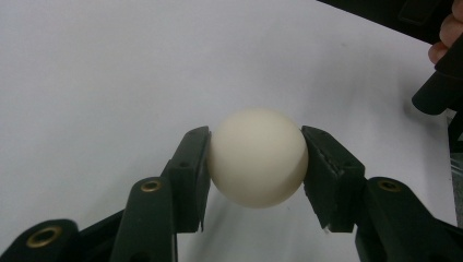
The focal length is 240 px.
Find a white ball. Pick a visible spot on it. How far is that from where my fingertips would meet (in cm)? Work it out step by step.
Where the fingertips would meet: pixel (251, 146), depth ≈ 11.4 cm
White ball: pixel (258, 159), depth ≈ 7.1 cm
Ahead = object depth − fingertip depth = 7.1 − 11.4 = -4.3 cm
Right of the fingertips ≈ -0.2 cm
Down from the fingertips ≈ 0.1 cm
Total distance = √(ahead² + right² + down²) = √((-4.3)² + (-0.2)² + 0.1²) = 4.3 cm
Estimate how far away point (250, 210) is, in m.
0.141
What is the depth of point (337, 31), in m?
0.287
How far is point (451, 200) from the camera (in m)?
0.170
